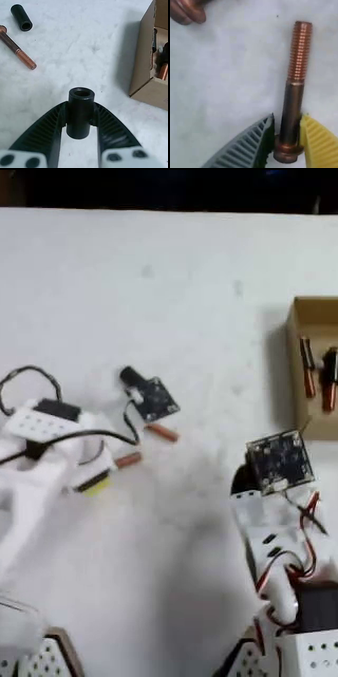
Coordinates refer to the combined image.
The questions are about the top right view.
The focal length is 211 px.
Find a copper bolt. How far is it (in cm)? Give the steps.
Pixel: (294, 88)
Opposite edges: (287, 162), (301, 21)
Apparent size = √((301 - 287)² + (162 - 21)²) = 142 px
Real size ≈ 7.2 cm
Distance from the camera = focal length × real size / apparent size = 211 × 7.2 / 142 = 10.7 cm
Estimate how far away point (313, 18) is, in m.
0.10
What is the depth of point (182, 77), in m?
0.11
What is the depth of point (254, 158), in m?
0.09
